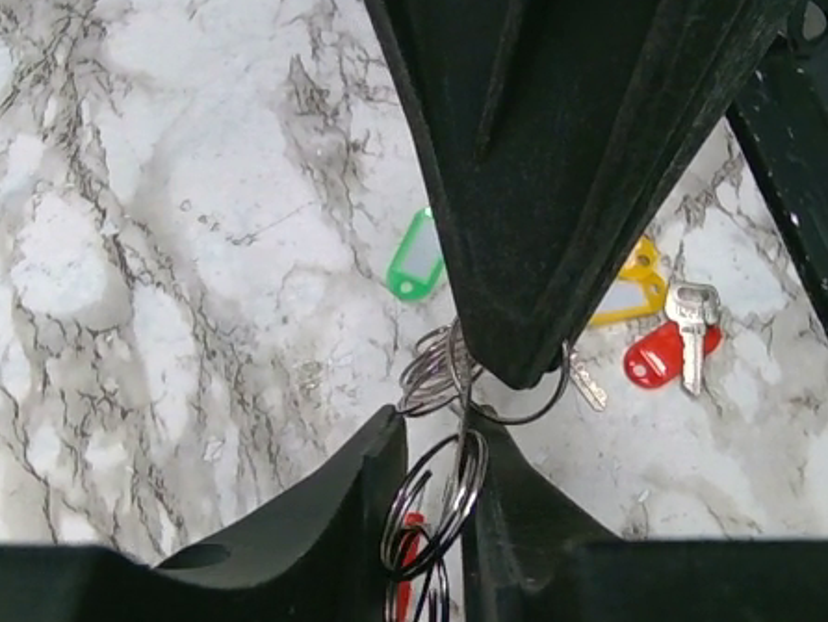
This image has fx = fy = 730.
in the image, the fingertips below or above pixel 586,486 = above
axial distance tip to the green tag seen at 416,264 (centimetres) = 15.7
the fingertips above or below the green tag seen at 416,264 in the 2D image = below
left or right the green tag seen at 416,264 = left
